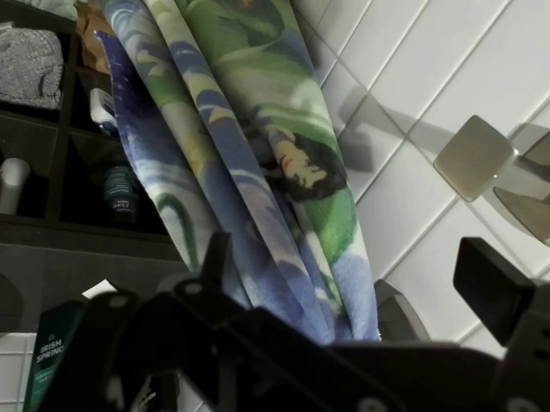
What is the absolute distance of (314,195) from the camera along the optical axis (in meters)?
0.328

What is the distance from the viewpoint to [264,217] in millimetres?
316

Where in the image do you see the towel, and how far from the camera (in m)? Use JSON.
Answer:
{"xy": [232, 171], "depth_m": 0.351}

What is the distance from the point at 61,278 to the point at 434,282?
52.4cm

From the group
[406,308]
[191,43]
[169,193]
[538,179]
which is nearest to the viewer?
[538,179]

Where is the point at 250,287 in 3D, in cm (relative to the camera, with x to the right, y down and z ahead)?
(-1.8, 6.1, 31.3)

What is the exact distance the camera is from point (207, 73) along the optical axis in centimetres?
42.5

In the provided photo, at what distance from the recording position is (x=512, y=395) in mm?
72

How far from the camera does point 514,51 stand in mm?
278

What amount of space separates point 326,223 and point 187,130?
0.172 m

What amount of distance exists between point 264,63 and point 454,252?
0.266 metres

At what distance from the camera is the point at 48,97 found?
2.896 feet

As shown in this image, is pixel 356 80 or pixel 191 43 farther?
pixel 191 43

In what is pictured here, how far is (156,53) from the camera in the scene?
1.585 ft

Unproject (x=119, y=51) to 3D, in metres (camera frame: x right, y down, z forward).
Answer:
(-0.192, -0.191, 0.516)

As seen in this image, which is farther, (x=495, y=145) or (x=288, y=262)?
(x=288, y=262)

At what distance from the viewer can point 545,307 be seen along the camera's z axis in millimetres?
108

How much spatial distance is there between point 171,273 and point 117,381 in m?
0.600
